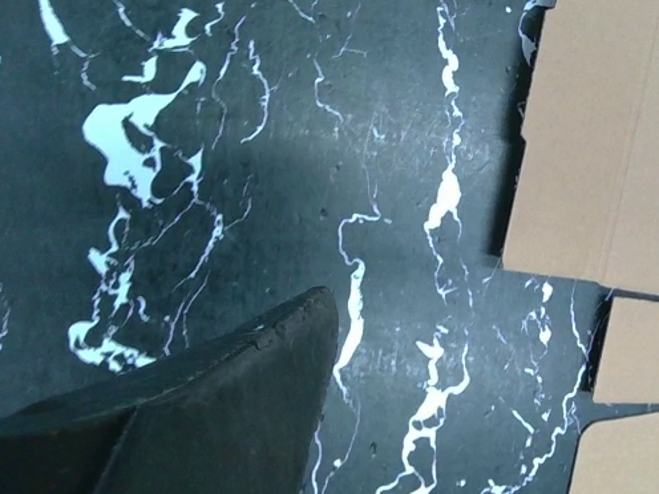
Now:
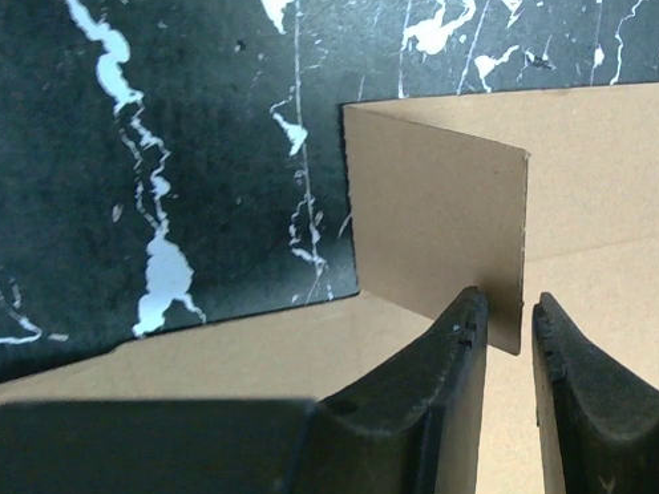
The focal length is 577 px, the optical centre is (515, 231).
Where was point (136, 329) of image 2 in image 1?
[425, 225]
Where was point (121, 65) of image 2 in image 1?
[453, 72]
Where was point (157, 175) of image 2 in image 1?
[456, 133]
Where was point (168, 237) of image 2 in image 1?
[454, 170]
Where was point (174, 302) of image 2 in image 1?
[448, 212]
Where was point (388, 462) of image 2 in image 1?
on the gripper
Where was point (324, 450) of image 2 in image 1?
on the gripper
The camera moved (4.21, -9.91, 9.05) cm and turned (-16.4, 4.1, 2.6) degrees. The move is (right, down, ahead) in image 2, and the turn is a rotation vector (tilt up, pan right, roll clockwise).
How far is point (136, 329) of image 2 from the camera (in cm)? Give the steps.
Match in image 1: (425, 225)
Lens distortion: small
Without the rotation = (425, 225) rotated by (16.4, -4.1, -2.6) degrees = (373, 59)
Parallax in y = 59 - 329 = -270 px
Pixels from centre = 59 - 231 = -172 px
Depth = (focal length * move down - pixels from centre * move ahead) / parallax = (577 * (-9.91) - (-172) * 9.05) / (-270) = (-5718.07 - (-1556.6)) / (-270) = -4161.47 / (-270) = 15.4 cm
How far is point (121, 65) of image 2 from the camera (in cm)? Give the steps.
Match in image 1: (453, 72)
Lens distortion: small
Without the rotation = (453, 72) rotated by (16.4, -4.1, -2.6) degrees = (387, -125)
Parallax in x = 387 - 121 = 266 px
Pixels from centre = 387 - 515 = -128 px
Depth = (focal length * move right - pixels from centre * move ahead) / parallax = (577 * 4.21 - (-128) * 9.05) / 266 = (2429.17 - (-1158.4)) / 266 = 3587.57 / 266 = 13.5 cm
